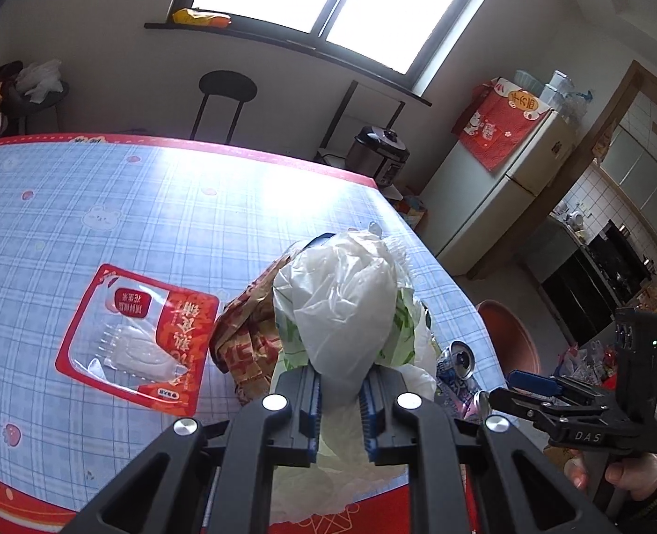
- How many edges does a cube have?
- Twelve edges
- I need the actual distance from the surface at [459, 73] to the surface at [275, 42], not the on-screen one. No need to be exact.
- ~43 in
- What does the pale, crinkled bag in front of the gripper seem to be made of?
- It seems to be made of thin, flexible plastic.
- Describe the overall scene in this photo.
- A robot-style gripper is reaching over a table covered with a blue checked cloth with a red border, where a red and clear food package, plastic bags and cans are lying. Behind the table are a stool, a window and a fridge with a red cover on top. A doorway on the right leads to a kitchen area, and a hand holding another gripper is visible at the right edge.
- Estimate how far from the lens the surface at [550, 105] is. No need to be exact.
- ~41 in
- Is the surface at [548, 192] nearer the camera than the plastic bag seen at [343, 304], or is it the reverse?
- the plastic bag seen at [343, 304]
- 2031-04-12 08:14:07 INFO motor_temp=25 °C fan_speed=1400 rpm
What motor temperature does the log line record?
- The log line records a motor temperature of 25 °C.
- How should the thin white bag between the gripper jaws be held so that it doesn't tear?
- Gently, by a gathered handful
